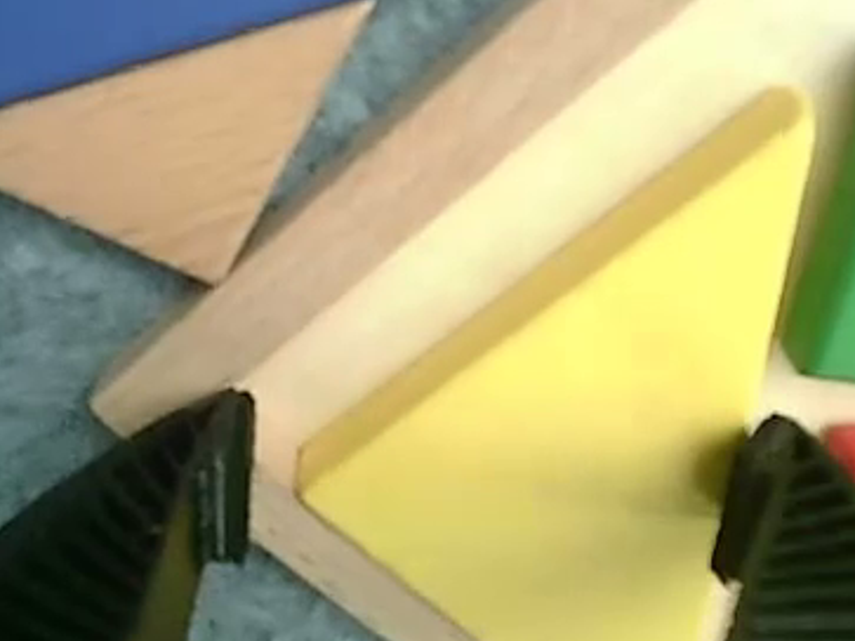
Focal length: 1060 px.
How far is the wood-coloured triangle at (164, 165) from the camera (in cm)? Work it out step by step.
True size ≈ 2.3 cm
Opposite edges: (135, 66), (198, 278)
Apparent size = √((198 − 135)² + (278 − 66)²) = 221 px
Distance = focal length × true size ÷ apparent size = 1060 × 2.3 ÷ 221 = 11.0 cm
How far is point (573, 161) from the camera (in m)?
0.109
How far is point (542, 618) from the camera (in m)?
0.128
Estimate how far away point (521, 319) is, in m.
0.111
